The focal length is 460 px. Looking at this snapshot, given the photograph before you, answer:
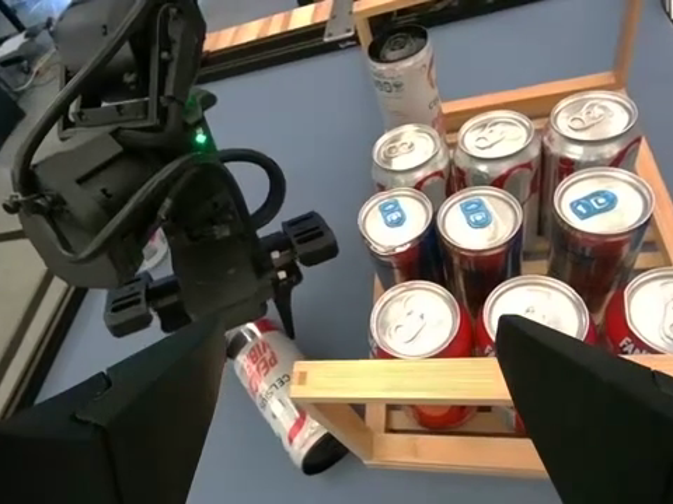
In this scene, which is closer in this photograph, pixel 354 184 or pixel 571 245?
pixel 571 245

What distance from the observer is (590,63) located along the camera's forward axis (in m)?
0.556

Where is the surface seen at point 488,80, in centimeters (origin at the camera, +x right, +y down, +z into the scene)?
(19.6, -22.2, 59.4)

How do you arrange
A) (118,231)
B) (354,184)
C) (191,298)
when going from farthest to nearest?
(354,184)
(191,298)
(118,231)

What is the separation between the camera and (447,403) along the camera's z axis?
0.213m

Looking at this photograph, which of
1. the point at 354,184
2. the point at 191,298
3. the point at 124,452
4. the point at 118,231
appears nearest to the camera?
the point at 124,452

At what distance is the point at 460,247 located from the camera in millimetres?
279

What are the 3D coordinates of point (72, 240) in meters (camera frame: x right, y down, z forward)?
(-0.147, -0.007, 0.245)

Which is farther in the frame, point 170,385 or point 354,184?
point 354,184

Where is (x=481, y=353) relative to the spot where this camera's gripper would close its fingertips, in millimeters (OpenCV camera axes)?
(78, 39, 154)

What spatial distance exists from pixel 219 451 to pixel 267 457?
0.048 metres

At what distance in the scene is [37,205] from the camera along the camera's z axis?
0.236 metres

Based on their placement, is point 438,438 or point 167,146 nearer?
point 167,146

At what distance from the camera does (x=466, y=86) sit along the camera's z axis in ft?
1.994

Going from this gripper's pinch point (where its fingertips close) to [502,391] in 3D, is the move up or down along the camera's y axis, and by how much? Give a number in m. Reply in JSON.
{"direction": "down", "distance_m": 0.042}

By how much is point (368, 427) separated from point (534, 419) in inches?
10.00

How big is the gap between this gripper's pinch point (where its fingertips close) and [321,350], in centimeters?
33.1

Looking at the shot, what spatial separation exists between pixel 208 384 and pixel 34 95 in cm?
417.2

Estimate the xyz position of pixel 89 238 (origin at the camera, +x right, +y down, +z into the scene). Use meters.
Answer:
(-0.136, -0.007, 0.243)

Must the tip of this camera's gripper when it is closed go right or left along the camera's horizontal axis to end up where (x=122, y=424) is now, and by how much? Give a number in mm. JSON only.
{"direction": "left", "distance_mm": 35}

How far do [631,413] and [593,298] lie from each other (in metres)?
0.253

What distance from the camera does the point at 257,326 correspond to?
393 millimetres

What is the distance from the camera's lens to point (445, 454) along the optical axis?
0.327 metres

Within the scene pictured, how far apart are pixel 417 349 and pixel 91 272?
18.9cm

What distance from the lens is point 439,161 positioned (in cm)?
35.2

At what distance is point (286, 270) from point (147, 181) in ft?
0.377

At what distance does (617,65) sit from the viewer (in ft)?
1.585
